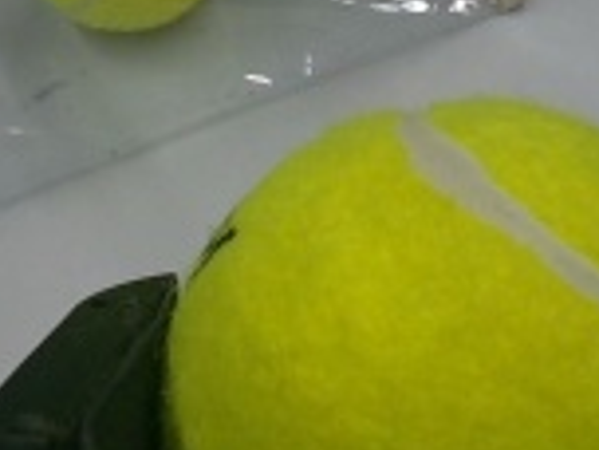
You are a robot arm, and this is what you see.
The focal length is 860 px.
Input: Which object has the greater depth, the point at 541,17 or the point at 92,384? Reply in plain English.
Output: Of the point at 541,17 and the point at 92,384, the one with the larger depth is the point at 541,17.
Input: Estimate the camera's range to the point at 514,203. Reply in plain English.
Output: The point at 514,203 is at a depth of 7.2 centimeters.
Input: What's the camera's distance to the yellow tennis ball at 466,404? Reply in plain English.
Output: The distance between the lens and the yellow tennis ball at 466,404 is 6.7 centimeters.
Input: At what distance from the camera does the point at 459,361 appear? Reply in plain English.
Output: The point at 459,361 has a depth from the camera of 6.7 centimeters.
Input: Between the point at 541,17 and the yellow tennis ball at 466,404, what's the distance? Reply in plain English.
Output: The distance separating the point at 541,17 and the yellow tennis ball at 466,404 is roughly 25.9 centimeters.
